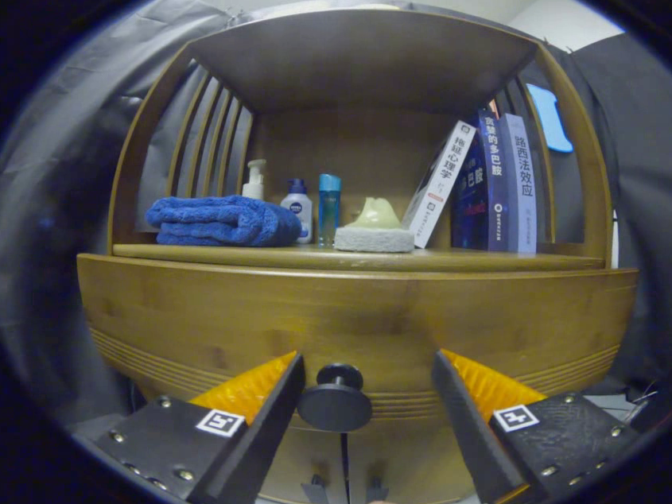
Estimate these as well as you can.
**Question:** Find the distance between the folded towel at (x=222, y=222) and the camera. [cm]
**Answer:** 25.7 cm

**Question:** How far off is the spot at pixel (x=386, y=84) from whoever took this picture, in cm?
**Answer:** 41.3 cm

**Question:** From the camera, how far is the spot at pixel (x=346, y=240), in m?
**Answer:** 0.214 m

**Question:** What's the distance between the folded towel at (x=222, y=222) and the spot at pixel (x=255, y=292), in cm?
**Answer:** 13.7 cm

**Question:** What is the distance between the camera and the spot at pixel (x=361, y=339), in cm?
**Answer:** 15.3 cm

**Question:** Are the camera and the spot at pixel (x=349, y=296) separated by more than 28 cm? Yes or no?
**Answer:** no

